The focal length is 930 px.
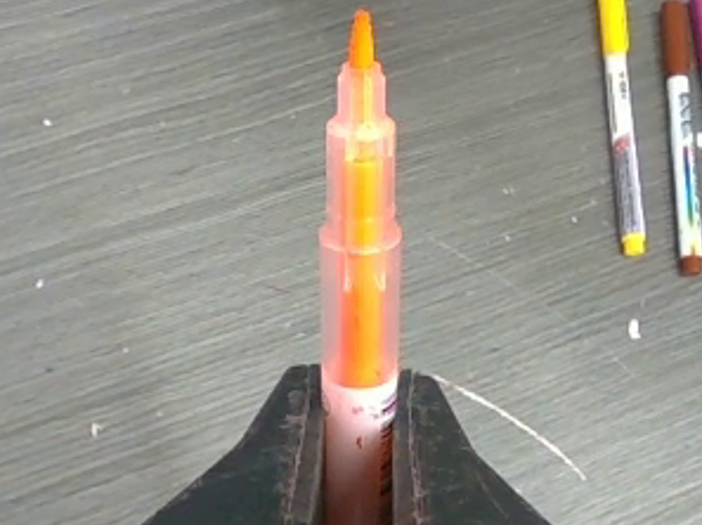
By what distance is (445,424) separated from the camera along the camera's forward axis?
0.118m

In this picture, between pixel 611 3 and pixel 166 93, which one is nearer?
pixel 166 93

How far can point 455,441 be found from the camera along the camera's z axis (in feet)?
0.364

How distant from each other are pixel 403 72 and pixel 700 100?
0.492 ft

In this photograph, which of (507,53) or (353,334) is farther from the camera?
(507,53)

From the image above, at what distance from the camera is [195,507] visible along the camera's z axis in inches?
3.51

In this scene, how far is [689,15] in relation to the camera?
47.0 centimetres

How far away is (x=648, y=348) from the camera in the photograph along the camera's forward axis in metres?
0.415

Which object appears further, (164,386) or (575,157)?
(575,157)

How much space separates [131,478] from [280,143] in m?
0.159

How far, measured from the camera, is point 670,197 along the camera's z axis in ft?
1.439

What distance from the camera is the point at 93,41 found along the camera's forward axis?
0.421 metres

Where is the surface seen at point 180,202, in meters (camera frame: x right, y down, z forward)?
(-0.074, -0.026, 0.405)

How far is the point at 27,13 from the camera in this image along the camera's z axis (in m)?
0.420

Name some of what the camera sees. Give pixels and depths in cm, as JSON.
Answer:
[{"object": "uncapped orange pen", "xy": [360, 209], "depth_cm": 10.7}]

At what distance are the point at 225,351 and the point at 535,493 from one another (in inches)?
5.66

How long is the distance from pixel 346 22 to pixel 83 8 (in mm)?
121

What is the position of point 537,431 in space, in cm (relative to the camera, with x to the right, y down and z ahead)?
(8.0, 7.3, 39.7)
